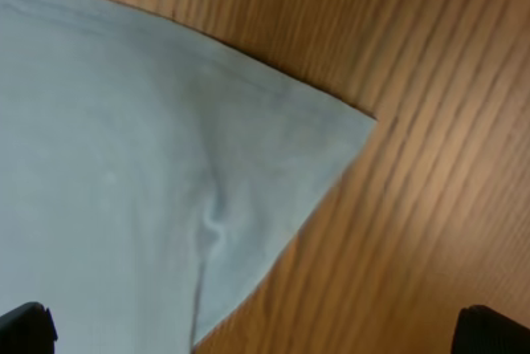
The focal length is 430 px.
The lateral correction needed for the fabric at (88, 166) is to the left.
